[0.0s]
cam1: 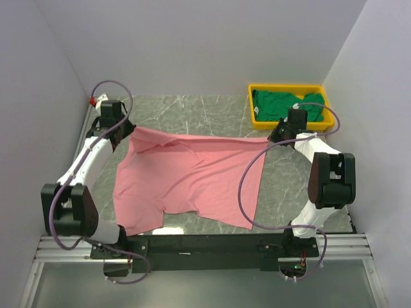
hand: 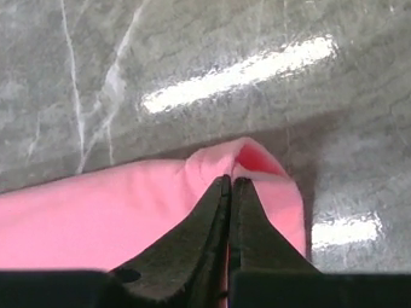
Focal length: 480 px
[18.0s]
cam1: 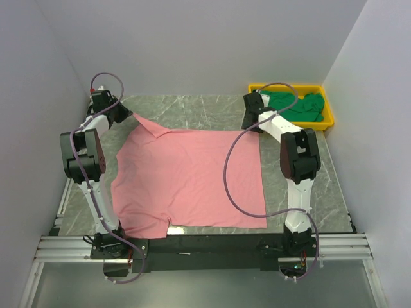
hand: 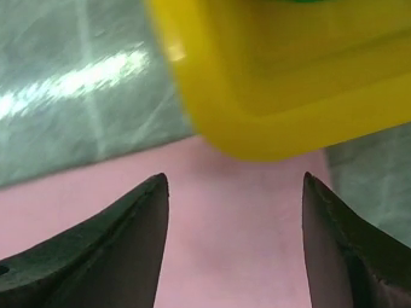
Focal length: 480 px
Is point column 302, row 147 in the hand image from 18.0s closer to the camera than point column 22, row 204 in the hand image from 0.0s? yes
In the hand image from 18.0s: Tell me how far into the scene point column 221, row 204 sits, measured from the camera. approximately 18.7 centimetres
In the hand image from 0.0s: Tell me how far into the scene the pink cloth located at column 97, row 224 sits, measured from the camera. approximately 26.4 centimetres
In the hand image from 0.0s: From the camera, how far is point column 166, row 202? approximately 23.7 centimetres
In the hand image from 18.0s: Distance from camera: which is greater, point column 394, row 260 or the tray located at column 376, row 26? the tray located at column 376, row 26
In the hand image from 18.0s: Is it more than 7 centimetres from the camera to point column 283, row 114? yes
